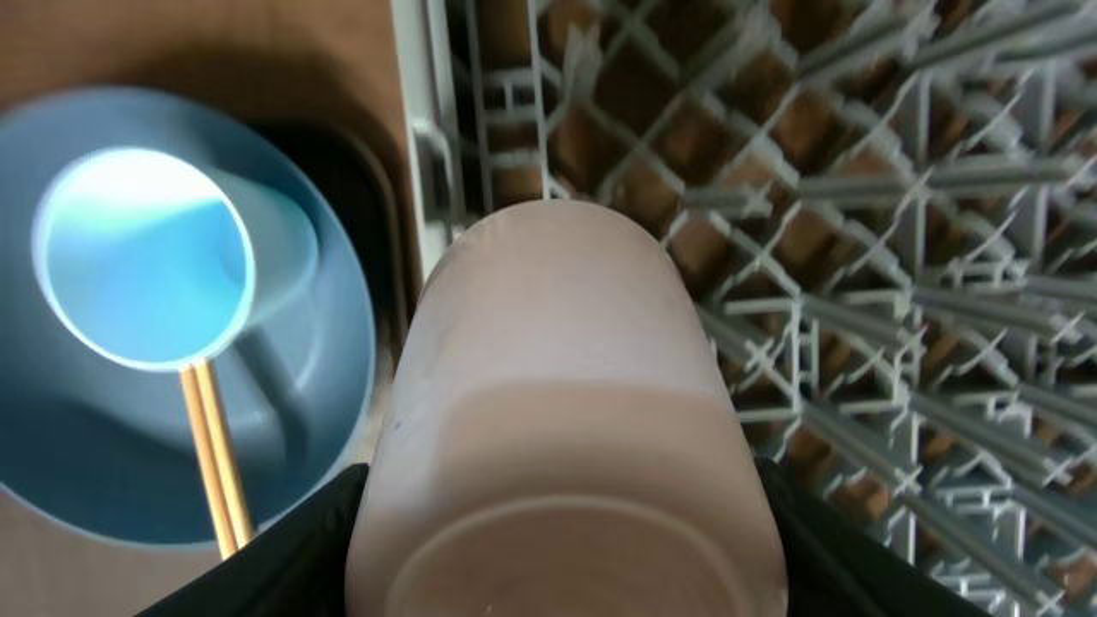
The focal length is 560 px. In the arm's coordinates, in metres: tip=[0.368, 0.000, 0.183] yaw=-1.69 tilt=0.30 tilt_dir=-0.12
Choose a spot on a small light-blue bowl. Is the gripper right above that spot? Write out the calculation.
Small light-blue bowl: pixel (96, 444)
Spot straight below the gripper: (542, 509)
Error right in the image ≈ -0.225 m
Error up in the image ≈ -0.059 m (as if seen from straight overhead; perspective puts the point's pixel above the landing spot)
Image right, in the arm's axes = (cos(yaw), sin(yaw)) = (cos(-1.69), sin(-1.69)) = (-0.119, -0.993)
Image up, in the arm's axes = (-sin(yaw), cos(yaw)) = (0.993, -0.119)
Move = error right · image right + error up · image up = -0.225 · (-0.119, -0.993) + (-0.059) · (0.993, -0.119) = (-0.032, 0.230) m
Goal = tip + move = (0.368, 0.000) + (-0.032, 0.230) = (0.336, 0.230) m
Distance to move = √((-0.032)² + 0.230²) = 0.232 m
Lined up (within 0.02 m)? 0.232 ≥ 0.02, so no
